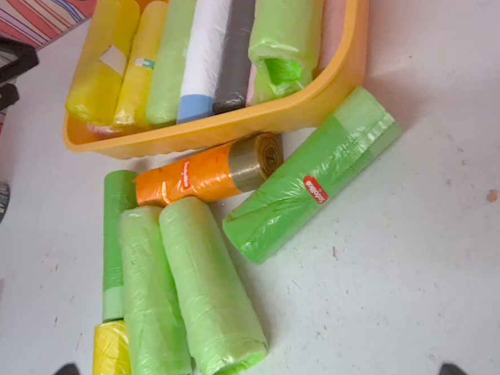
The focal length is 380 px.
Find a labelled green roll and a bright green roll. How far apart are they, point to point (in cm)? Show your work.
Labelled green roll: pixel (160, 359), depth ≈ 30.0 cm
Bright green roll: pixel (356, 134), depth ≈ 26.7 cm
Difference in the image plane ≈ 21.9 cm
Depth difference = 30.0 - 26.7 = 3.3 cm
Total distance = √(difference in the image plane² + depth difference²) = √(21.9² + 3.3²) = 22.1 cm
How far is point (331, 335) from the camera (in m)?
0.273
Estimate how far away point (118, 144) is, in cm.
37.2
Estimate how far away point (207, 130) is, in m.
0.313
